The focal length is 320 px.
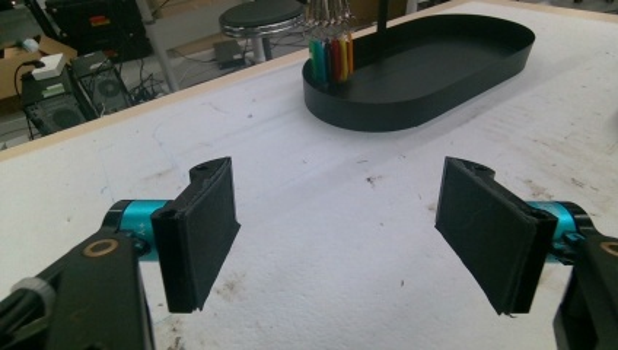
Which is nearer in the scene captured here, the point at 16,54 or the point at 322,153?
the point at 322,153

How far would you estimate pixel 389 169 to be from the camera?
0.251 m

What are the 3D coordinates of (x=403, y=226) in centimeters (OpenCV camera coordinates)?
(6.2, 3.4, 20.8)

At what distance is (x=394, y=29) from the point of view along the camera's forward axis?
419mm

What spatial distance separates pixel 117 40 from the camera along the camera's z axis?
7.306 feet

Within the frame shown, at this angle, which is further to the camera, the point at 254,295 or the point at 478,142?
the point at 478,142

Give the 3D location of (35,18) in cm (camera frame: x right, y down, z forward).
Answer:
(-173.9, -99.7, 200.1)

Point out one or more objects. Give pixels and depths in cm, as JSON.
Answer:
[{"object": "tray", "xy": [437, 72], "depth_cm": 37.6}]

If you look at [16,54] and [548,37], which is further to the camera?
[16,54]

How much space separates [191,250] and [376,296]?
12.9 cm

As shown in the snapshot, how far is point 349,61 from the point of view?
1.122 feet

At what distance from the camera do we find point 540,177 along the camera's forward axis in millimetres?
232

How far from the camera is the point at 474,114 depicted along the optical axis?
0.987 feet

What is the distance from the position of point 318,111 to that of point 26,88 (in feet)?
4.702

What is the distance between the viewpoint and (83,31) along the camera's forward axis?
6.965 ft

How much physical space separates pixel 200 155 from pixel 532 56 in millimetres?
412

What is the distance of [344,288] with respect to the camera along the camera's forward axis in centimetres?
18.0

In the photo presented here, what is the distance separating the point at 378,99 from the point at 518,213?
0.279 m
